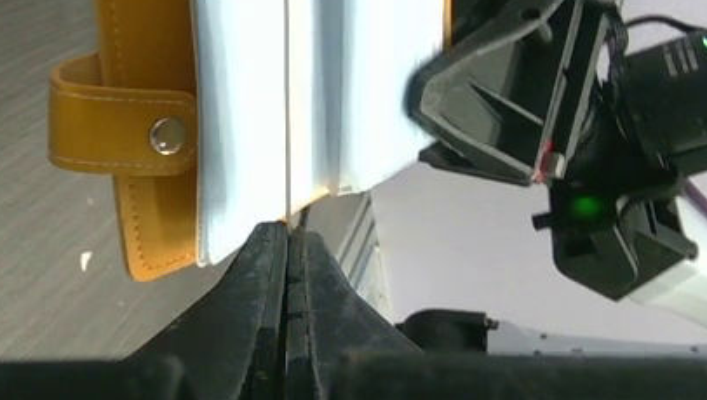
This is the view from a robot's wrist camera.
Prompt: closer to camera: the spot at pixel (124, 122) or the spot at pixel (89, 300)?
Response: the spot at pixel (124, 122)

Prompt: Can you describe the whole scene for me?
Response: An open notebook with a tan, leather-like cover and pale pages sits in front of a black gripper seen at the bottom of the view. A second black gripper reaches in at the right, with a small green light glowing on its arm. A grey, wood-grained surface is on the left, and the background to the right is pale.

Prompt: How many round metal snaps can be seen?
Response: Just one.

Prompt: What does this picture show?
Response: A robot's dark gripper is close to an open notebook with pale pages and a tan, stitched cover, with another robot arm nearby.

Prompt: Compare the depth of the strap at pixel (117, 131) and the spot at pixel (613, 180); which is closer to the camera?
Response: the strap at pixel (117, 131)

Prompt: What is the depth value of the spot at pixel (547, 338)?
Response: 24.2 in

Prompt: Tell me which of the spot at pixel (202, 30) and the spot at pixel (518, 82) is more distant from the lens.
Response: the spot at pixel (518, 82)

